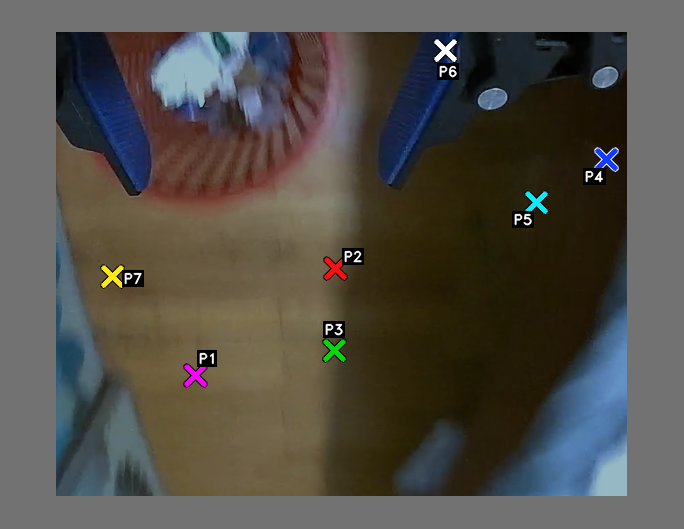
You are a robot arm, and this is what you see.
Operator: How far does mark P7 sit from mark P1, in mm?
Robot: About 266mm.
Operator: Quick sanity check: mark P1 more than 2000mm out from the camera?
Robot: Nope.
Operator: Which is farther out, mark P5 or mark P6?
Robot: Looks like mark P5.
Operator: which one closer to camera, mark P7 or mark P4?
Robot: Closer: mark P4
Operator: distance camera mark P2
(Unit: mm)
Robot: The camera is 714mm from mark P2.
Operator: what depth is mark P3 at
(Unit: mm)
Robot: That's 792mm.
